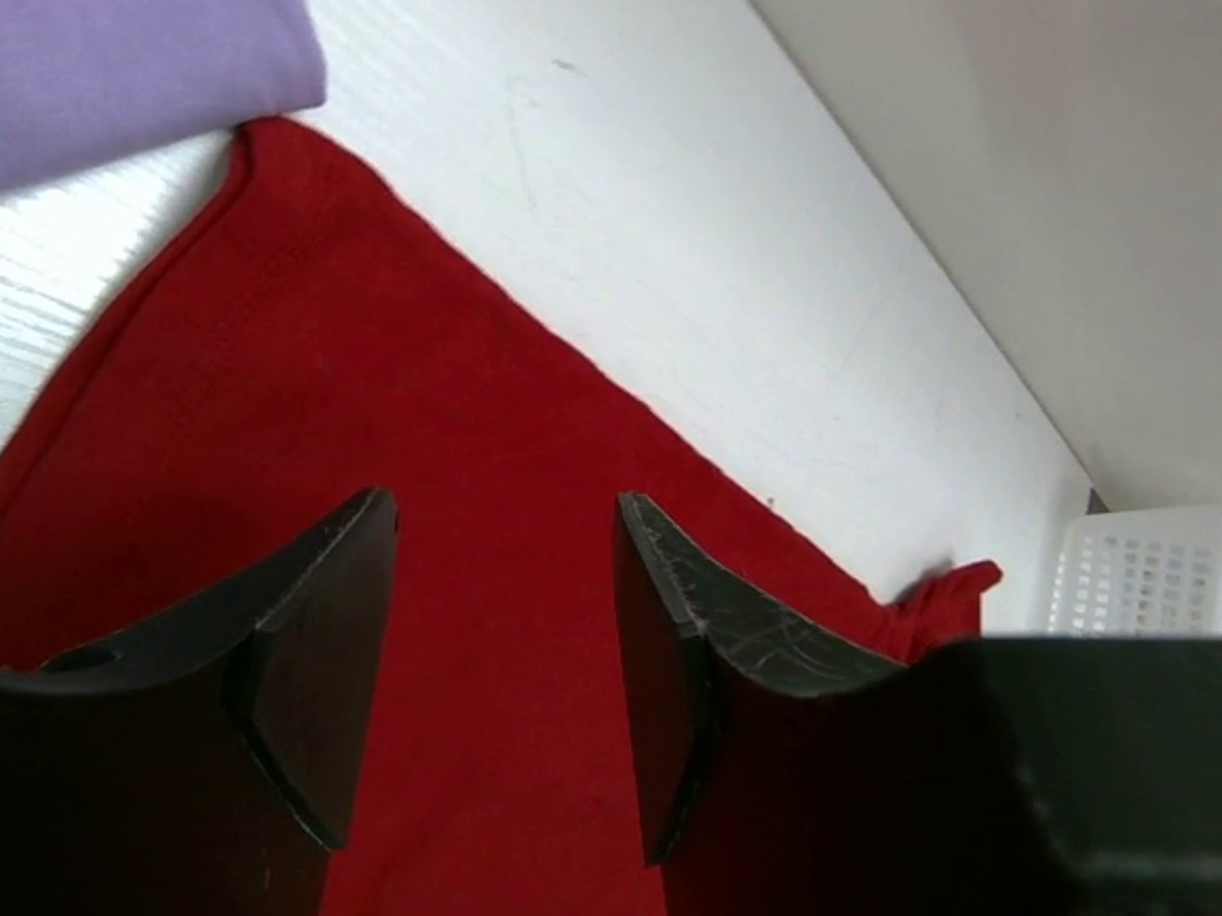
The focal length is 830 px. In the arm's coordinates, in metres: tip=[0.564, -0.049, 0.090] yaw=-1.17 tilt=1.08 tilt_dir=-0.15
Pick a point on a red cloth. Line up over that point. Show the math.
Red cloth: at (309, 351)
Where the gripper would land: (300, 478)
Gap right in the picture ≈ 0.001 m
Gap up in the picture ≈ 0.031 m
Picture right, in the arm's axes = (cos(yaw), sin(yaw)) = (cos(-1.17), sin(-1.17)) = (0.390, -0.921)
Picture up, in the arm's axes = (-sin(yaw), cos(yaw)) = (0.921, 0.390)
Move = gap right × picture right + gap up × picture up = 0.001 × (0.390, -0.921) + 0.031 × (0.921, 0.390) = (0.029, 0.011) m
Goal = tip + move = (0.564, -0.049) + (0.029, 0.011) = (0.593, -0.038) m
Distance to move = √(0.029² + 0.011²) = 0.031 m
Lined up before the move (within 0.02 m)? 0.031 ≥ 0.02, so no
